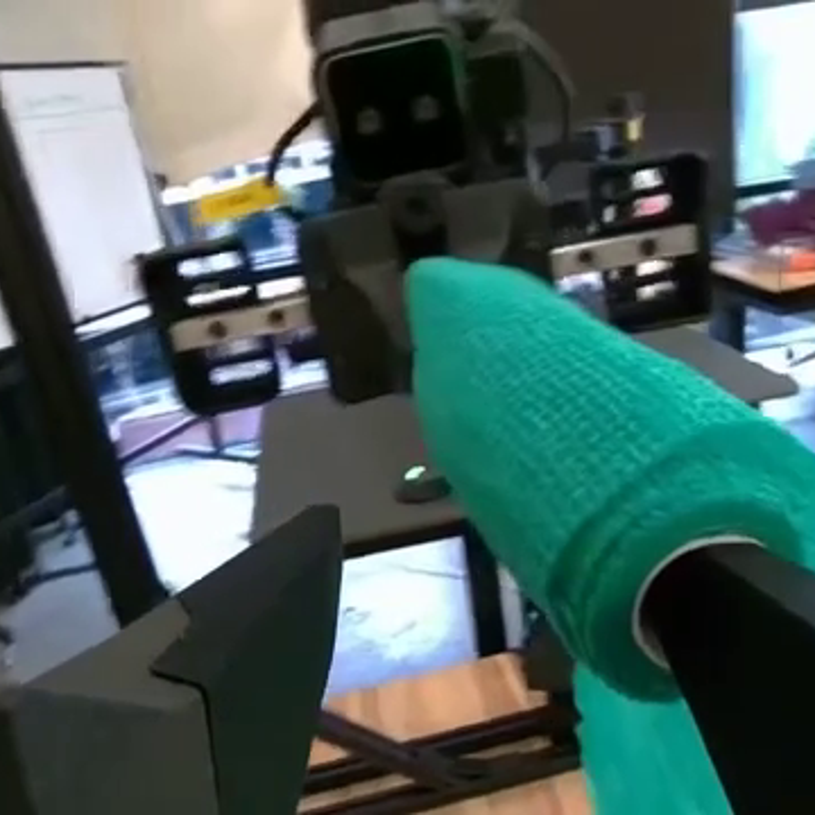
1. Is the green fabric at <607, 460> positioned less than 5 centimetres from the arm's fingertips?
Yes
